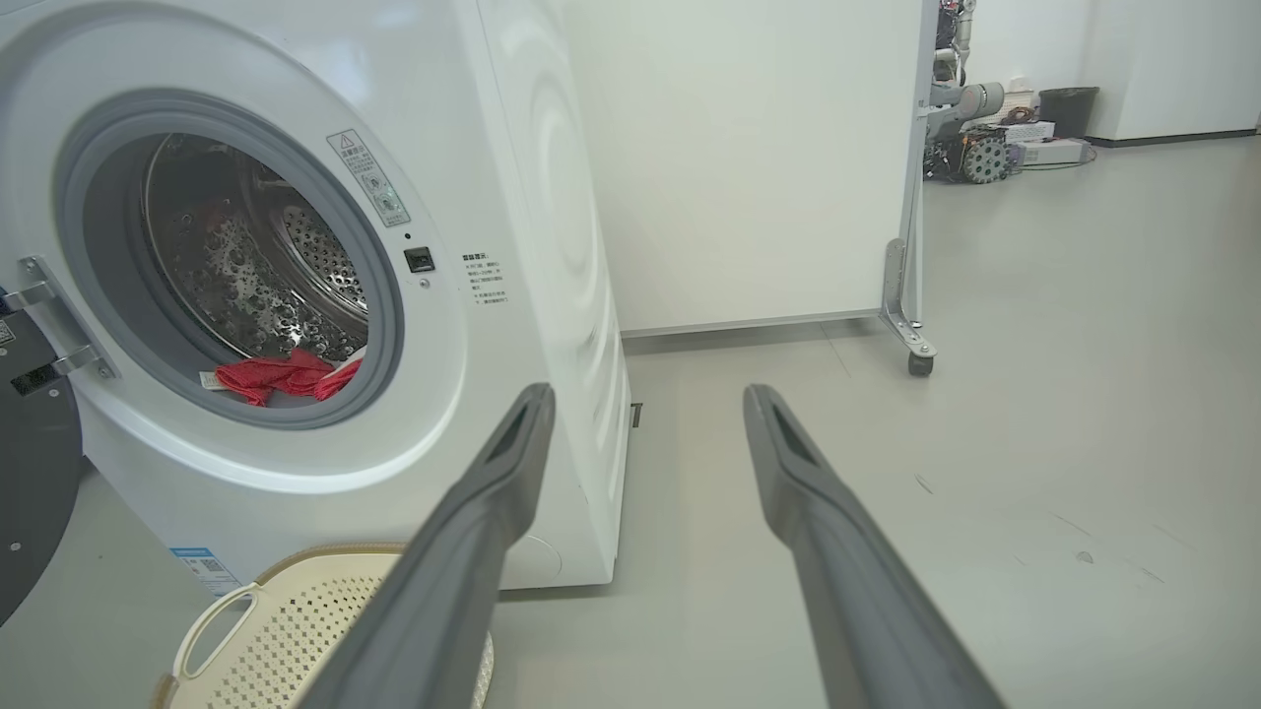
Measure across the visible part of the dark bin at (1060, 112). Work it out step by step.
Real span ≈ 23.4 cm
Endpoints: (1039, 112), (1092, 112)
Span in the image = 1092 - 1039 = 53 px
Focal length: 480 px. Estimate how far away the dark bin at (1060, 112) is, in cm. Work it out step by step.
Distance = focal length × real span / span in the image = 480 × 23.4 / 53 = 211.9 cm
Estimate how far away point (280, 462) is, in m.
0.544
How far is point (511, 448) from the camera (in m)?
0.093
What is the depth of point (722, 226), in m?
0.939
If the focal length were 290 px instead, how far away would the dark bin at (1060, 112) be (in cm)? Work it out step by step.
Distance = focal length × real span / span in the image = 290 × 23.4 / 53 = 128.0 cm
